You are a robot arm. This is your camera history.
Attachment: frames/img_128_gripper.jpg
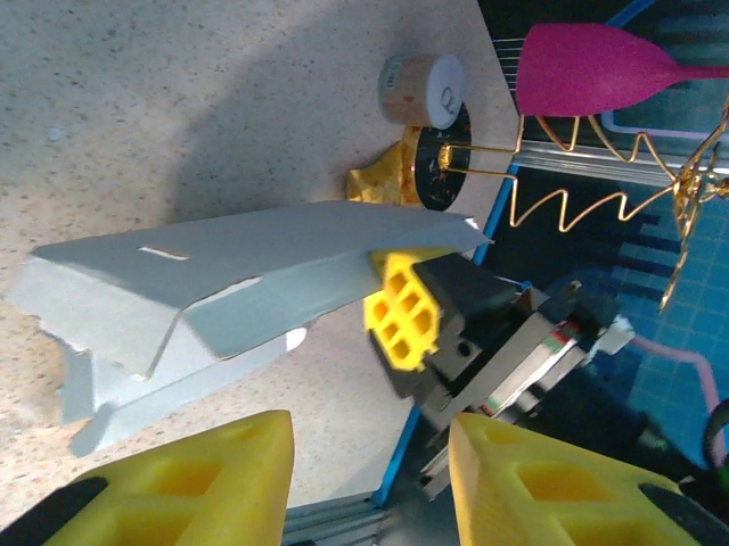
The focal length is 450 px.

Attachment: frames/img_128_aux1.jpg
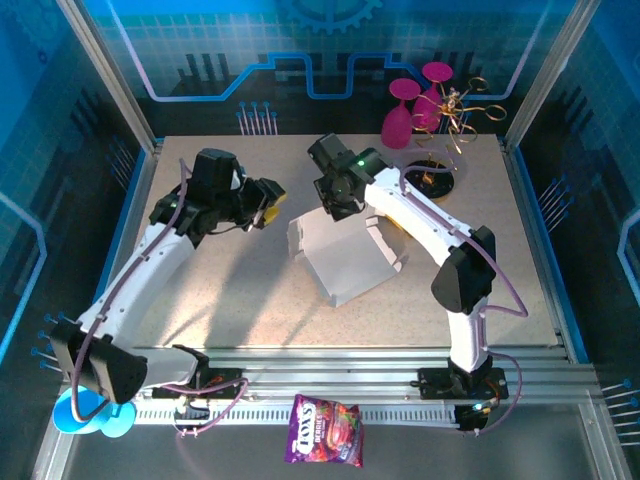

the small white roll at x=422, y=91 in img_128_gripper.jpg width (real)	7 cm
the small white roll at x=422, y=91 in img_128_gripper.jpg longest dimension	10 cm
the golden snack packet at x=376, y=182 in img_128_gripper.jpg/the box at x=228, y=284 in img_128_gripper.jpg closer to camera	The box
